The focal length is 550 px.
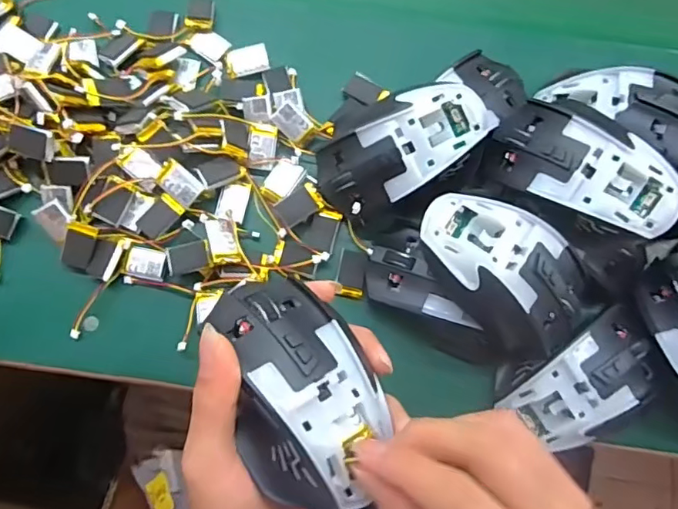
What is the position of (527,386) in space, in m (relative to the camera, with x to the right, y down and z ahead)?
(0.120, 0.084, 0.349)

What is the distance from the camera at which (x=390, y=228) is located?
0.384m

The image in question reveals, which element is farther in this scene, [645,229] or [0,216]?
[0,216]

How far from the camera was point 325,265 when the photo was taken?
15.43 inches

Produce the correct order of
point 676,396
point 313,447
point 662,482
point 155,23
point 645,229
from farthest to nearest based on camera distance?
1. point 662,482
2. point 155,23
3. point 676,396
4. point 645,229
5. point 313,447

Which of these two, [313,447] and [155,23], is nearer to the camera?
[313,447]

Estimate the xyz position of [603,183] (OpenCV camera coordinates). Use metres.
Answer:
(0.155, -0.041, 0.320)

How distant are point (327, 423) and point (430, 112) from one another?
0.206m

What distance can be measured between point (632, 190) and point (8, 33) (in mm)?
437

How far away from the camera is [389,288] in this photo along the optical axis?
1.193 ft

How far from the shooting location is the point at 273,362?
24.4 centimetres

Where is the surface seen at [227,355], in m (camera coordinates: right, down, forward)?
(-0.048, 0.043, 0.234)

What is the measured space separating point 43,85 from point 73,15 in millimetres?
87

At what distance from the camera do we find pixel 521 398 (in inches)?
13.87

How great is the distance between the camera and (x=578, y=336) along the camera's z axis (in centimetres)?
34.6

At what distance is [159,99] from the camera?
1.270ft

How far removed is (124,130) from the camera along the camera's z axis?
14.80 inches

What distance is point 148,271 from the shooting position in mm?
375

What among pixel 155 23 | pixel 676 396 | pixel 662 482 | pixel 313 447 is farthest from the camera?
pixel 662 482

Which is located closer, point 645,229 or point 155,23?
point 645,229

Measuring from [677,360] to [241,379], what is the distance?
27.5cm

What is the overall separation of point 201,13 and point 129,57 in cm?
6.3

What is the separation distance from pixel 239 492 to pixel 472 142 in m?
0.244
